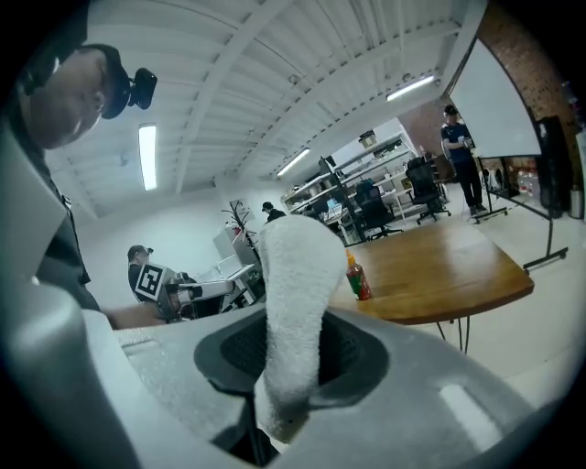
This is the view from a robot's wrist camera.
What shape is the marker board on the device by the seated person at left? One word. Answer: Square
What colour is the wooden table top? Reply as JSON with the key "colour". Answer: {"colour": "brown"}
how far between the bottle at (359, 278) and the spot at pixel (418, 221)
Answer in a sentence. Answer: I get 2.73 m.
What's the z-distance of the spot at pixel (341, 292) from the camera? Tell me briefly. Answer: Close to 0.49 m.
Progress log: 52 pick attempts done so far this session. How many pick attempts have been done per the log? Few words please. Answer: 52 pick attempts
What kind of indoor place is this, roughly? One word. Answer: Workshop
Tell me the distance between the camera and the bottle at (359, 278). Tell me briefly. Answer: Looks like 0.38 m.
Compute the norm of the vector from the spot at pixel (197, 235) to the spot at pixel (344, 298). Answer in a sentence. Answer: The distance is about 2.85 m.
